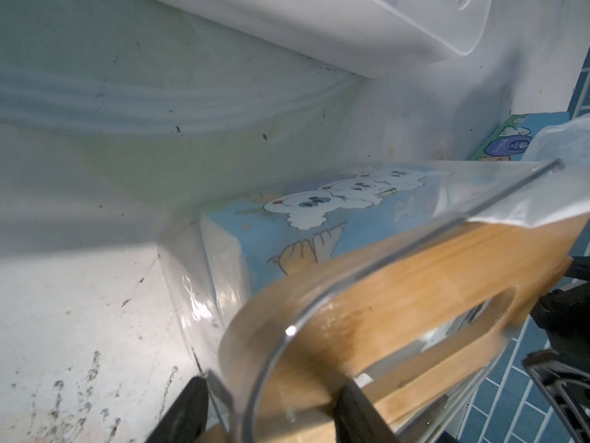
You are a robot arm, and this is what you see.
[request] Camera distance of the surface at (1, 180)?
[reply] The surface at (1, 180) has a depth from the camera of 8.7 centimetres.
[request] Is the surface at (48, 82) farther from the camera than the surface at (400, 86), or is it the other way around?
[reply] Of the surface at (48, 82) and the surface at (400, 86), the one sitting further away is the surface at (400, 86).
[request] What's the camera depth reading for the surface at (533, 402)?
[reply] The camera sees the surface at (533, 402) at a depth of 55.6 centimetres.
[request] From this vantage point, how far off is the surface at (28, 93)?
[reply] The camera depth at the surface at (28, 93) is 8.8 centimetres.
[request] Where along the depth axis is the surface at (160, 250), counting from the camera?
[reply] From the viewpoint of this photo, the surface at (160, 250) is 12.8 centimetres away.
